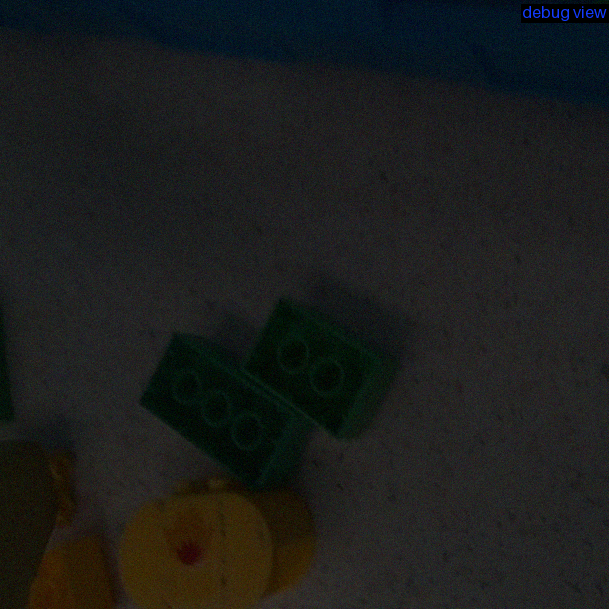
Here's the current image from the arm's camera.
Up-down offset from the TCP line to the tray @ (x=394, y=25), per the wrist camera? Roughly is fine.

3 cm up.

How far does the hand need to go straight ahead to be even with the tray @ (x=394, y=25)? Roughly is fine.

Approximately 16 cm.

